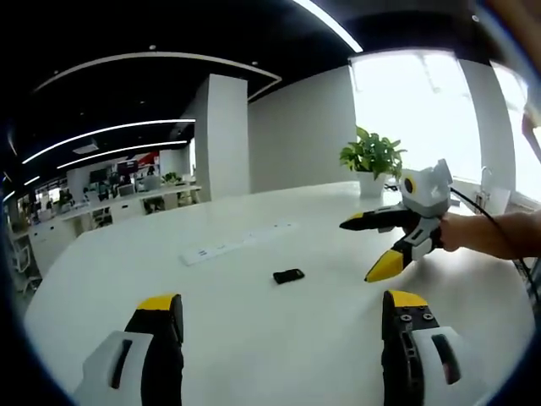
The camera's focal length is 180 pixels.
Between the point at (210, 82) and the point at (260, 182), which is further from where the shot was taken? Tell me briefly.
The point at (260, 182) lies farther out.
Between the point at (379, 320) and the point at (137, 247), which is further from where the shot was taken? Tell me briefly.
The point at (137, 247) lies farther out.
Between the point at (293, 244) and the point at (344, 86), which is further from where the shot was taken? Tell me briefly.
The point at (344, 86) lies farther out.
Check: the point at (379, 176) nearer than 100 cm to camera? (yes/no)
Yes
How distant is the point at (379, 320) from the point at (344, 86) in cm? Tell me briefly.
275.8 cm or so.
